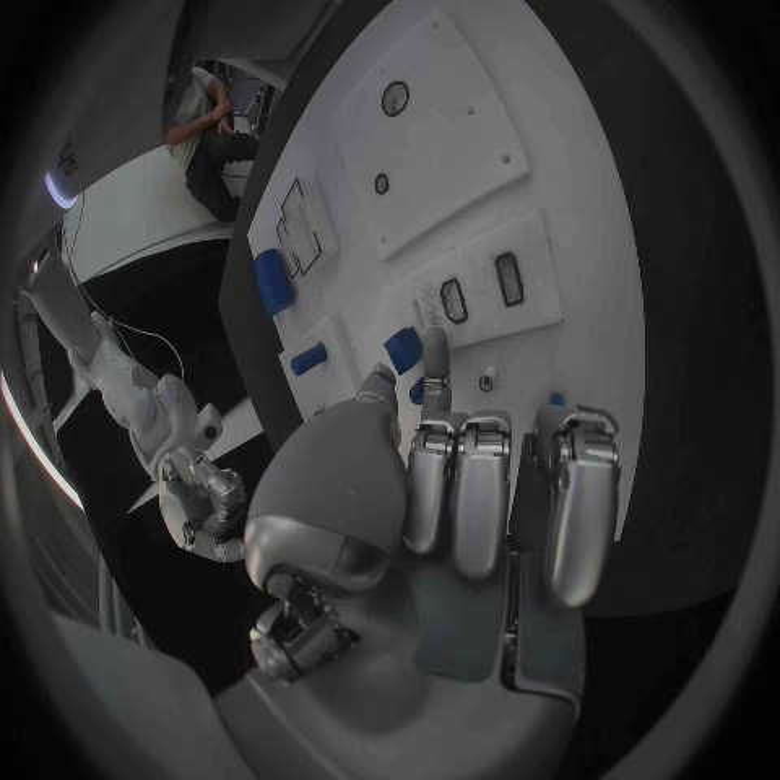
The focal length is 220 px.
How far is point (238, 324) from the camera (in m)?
0.44
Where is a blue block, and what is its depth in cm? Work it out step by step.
Location: (272, 280)
Opposite edges: (264, 252), (280, 310)
Apparent size = sqrt((280 - 264)^2 + (310 - 252)^2) = 60 px
Actual size ≈ 6.1 cm
Distance from the camera = focal length * actual size / apparent size = 220 * 6.1 / 60 = 22.4 cm
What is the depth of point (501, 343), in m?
0.13
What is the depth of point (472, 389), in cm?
16.0
